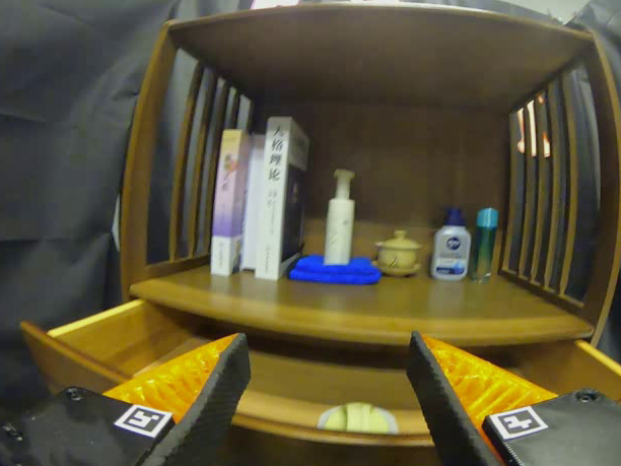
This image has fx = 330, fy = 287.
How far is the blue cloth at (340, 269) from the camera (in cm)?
48.3
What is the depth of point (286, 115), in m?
0.666
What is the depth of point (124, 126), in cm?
82.1
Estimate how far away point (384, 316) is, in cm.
34.0
